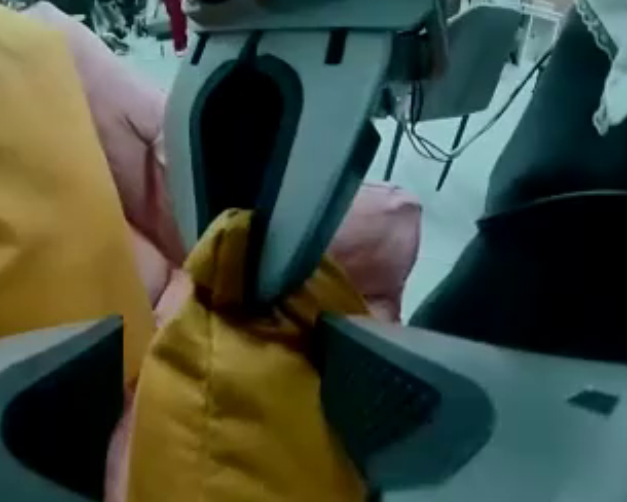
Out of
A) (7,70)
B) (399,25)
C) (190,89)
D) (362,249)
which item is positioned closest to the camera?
(399,25)

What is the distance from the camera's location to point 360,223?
42.3 centimetres

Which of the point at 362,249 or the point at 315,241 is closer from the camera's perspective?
the point at 315,241

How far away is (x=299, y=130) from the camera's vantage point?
0.357 feet

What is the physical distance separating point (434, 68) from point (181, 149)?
11.9 centimetres

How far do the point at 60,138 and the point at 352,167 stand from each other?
30.4 centimetres

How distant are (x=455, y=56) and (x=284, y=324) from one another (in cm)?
98.5

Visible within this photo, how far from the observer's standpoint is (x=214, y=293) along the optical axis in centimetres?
11.7

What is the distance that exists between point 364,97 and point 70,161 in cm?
29.9

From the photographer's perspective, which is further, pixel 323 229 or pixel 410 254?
pixel 410 254

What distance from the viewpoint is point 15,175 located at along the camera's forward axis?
0.186m

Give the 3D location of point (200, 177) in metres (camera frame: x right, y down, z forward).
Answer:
(-0.047, -0.030, 0.123)

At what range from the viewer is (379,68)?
10.1 cm

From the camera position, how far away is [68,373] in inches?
1.92

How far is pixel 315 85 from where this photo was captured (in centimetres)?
10.5

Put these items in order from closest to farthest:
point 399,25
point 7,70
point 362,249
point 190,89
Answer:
point 399,25
point 190,89
point 7,70
point 362,249

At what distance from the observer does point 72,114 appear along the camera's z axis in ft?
0.822

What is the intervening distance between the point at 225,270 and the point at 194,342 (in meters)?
0.030

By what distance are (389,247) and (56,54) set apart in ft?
1.673

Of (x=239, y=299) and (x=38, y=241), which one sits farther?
(x=38, y=241)

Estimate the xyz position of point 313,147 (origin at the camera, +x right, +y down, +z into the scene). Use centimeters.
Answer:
(0.1, -3.7, 10.9)

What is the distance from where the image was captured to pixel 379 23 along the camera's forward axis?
9.5 cm

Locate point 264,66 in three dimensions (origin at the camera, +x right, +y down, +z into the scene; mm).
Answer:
(-17, -73, 108)
